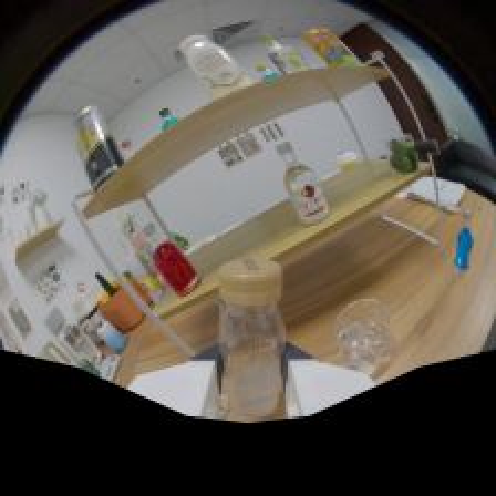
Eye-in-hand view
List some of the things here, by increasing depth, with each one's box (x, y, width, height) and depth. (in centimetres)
- white paper stack: [286, 359, 88, 59]; 6.3 cm
- white paper stack: [128, 361, 91, 57]; 6.3 cm
- clear drinking glass: [334, 299, 62, 77]; 18.5 cm
- clear glass liquor bottle: [277, 142, 53, 84]; 19.5 cm
- red bottle: [153, 241, 46, 56]; 21.8 cm
- orange pot: [97, 288, 49, 44]; 56.7 cm
- green potted plant: [173, 232, 17, 20]; 139.8 cm

